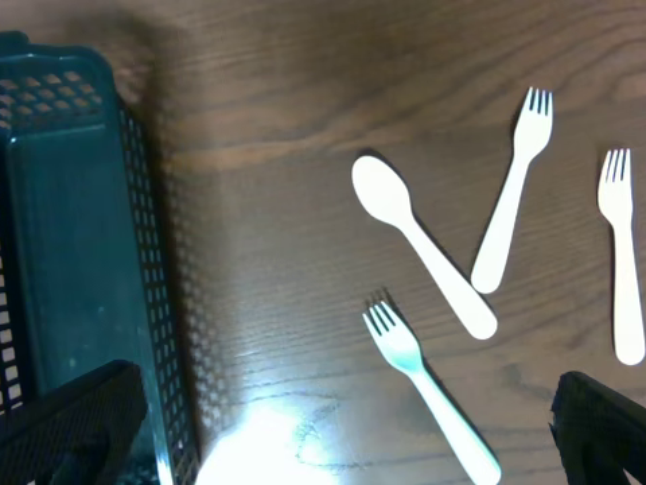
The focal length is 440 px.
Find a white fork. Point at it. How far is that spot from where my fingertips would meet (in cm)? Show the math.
Where the fingertips would meet: at (343, 401), depth ≈ 9.5 cm
White fork: at (615, 175), depth ≈ 32.7 cm
Ahead = object depth - fingertip depth = 32.7 - 9.5 = 23.2 cm
Right of the fingertips ≈ 20.5 cm
Down from the fingertips ≈ -8.4 cm
Total distance = √(ahead² + right² + down²) = √(23.2² + 20.5² + (-8.4)²) = 32.1 cm
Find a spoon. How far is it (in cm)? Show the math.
Location: (380, 186)
Opposite edges: (357, 159), (489, 336)
Size in the image = √((489 - 357)² + (336 - 159)²) = 221 px
Physical size ≈ 16.0 cm
Distance from the camera = focal length · physical size / size in the image = 440 · 16.0 / 221 = 31.9 cm
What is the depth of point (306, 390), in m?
0.317
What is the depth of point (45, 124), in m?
0.300
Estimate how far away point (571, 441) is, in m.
0.088
